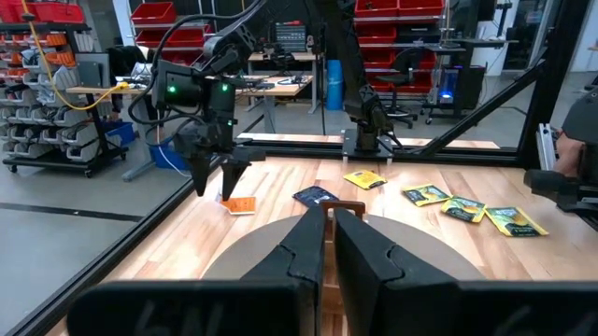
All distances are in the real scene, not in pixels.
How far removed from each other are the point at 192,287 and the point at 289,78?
240.7 cm

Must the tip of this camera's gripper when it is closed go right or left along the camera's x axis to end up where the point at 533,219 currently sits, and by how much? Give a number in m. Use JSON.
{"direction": "right", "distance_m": 0.388}

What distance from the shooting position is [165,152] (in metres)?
2.694

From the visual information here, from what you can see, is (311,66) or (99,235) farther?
(311,66)

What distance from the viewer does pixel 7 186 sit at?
2570 millimetres

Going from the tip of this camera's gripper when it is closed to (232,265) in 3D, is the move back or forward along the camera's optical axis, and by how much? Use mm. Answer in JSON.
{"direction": "forward", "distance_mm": 323}

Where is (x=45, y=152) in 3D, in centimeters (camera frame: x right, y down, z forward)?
(-236.4, -16.9, 276.2)

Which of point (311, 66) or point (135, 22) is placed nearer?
point (311, 66)

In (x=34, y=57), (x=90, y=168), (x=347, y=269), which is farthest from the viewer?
(x=90, y=168)

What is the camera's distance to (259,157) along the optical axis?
501mm

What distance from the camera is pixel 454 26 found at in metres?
3.614

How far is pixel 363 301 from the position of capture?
7.1 centimetres

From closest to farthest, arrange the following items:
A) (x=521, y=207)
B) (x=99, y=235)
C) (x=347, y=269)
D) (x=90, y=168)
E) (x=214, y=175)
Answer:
1. (x=347, y=269)
2. (x=521, y=207)
3. (x=214, y=175)
4. (x=99, y=235)
5. (x=90, y=168)

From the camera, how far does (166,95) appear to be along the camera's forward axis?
46.6 centimetres

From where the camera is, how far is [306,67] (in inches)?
163.71

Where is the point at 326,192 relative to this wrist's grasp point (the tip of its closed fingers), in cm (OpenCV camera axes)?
(4.0, 2.5, 50.3)

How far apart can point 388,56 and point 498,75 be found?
1.399 m

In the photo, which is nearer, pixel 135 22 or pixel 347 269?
pixel 347 269

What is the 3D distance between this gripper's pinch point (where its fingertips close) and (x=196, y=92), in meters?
0.449

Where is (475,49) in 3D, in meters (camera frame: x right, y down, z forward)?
(2.086, -1.454, 3.602)

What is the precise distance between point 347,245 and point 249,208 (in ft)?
1.656

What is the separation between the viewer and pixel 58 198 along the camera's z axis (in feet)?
7.784

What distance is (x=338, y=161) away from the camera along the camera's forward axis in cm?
76.3

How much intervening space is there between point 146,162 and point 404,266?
309.4 centimetres

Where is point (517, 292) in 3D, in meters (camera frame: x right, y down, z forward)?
(0.025, 0.014, 0.035)

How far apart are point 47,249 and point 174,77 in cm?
198.5

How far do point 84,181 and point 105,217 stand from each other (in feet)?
2.565
